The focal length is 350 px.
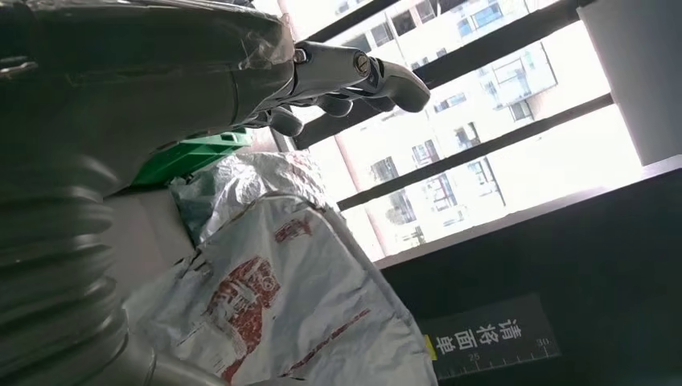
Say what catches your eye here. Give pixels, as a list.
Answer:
- parcel (274,314)

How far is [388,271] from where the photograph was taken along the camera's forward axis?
0.283 m
